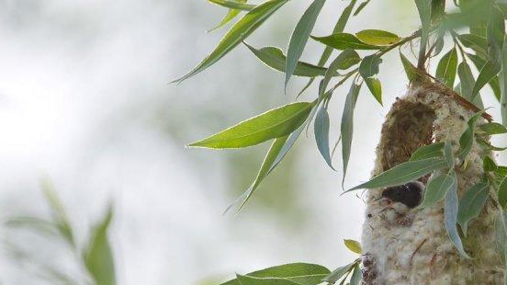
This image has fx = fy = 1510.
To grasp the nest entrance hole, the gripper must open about 3 centimeters.
